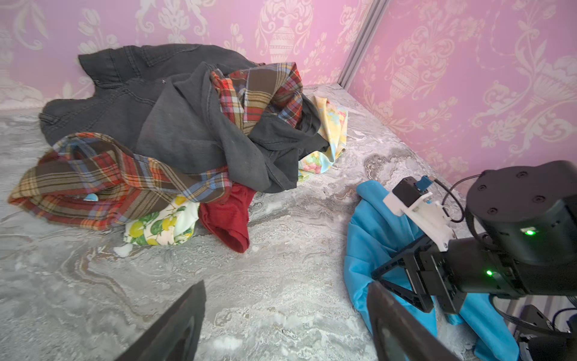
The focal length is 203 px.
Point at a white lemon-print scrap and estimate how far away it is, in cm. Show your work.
Position in the image: (159, 225)
Endpoints: (131, 245), (198, 209)
Size in the image = sqrt((198 - 131)^2 + (245 - 209)^2) = 76 px
Real size ≈ 10.5 cm
Distance from the camera = focal length * real size / size in the image = 203 * 10.5 / 76 = 28.0 cm
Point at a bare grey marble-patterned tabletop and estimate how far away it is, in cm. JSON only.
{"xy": [130, 281], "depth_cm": 25.5}
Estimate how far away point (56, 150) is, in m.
0.260
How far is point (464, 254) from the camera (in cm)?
23.1
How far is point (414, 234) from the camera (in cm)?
35.4
